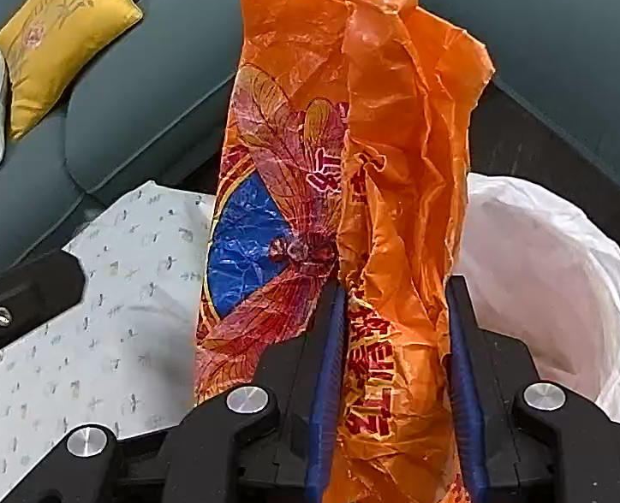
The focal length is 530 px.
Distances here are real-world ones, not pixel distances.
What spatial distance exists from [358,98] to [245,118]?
4.4 centimetres

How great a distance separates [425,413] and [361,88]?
70 mm

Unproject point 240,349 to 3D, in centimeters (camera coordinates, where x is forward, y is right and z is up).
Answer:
(13.5, -1.8, -2.5)

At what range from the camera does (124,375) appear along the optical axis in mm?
434

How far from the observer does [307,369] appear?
0.305 ft

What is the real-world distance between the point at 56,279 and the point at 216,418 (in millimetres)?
100

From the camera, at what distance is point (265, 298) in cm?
13.6

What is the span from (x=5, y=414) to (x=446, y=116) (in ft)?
1.920

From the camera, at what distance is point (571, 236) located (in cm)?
26.4

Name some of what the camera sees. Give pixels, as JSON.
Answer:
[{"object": "orange plastic bag", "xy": [342, 173]}]

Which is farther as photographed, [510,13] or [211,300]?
[510,13]

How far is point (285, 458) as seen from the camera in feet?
0.248

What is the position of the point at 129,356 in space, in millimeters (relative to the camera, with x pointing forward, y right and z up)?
(442, -158, -94)

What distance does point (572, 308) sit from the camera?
0.327m

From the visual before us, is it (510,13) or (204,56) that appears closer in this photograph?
(510,13)

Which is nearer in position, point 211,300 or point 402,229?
point 402,229

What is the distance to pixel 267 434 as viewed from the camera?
81mm

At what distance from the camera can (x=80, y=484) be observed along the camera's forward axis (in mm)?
66
